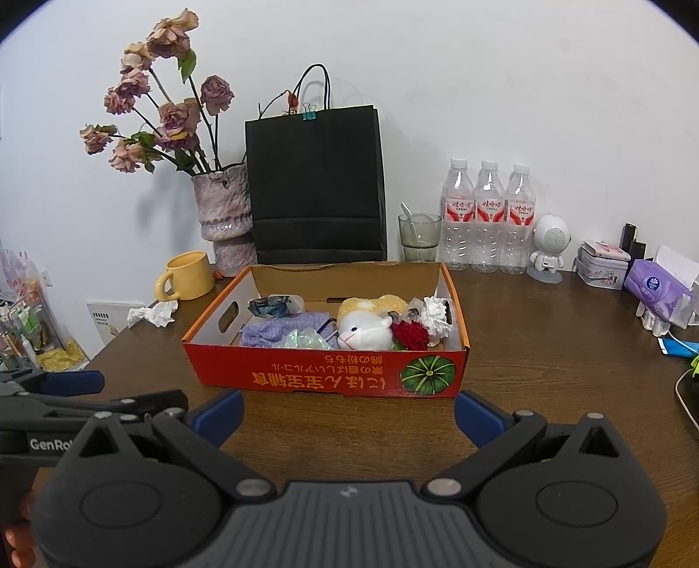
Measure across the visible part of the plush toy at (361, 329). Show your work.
Actual size ≈ 6.2 cm
Endpoints: (338, 329), (390, 331)
Size in the image = √((390 - 338)² + (331 - 329)²) = 52 px
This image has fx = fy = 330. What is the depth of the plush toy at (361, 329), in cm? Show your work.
Depth = focal length · actual size / size in the image = 330 · 6.2 / 52 = 39.3 cm
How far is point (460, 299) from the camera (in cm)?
53.9
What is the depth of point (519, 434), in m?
0.073
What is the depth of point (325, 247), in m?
0.602
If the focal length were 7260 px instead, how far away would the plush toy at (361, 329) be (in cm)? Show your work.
Depth = focal length · actual size / size in the image = 7260 · 6.2 / 52 = 865.6 cm
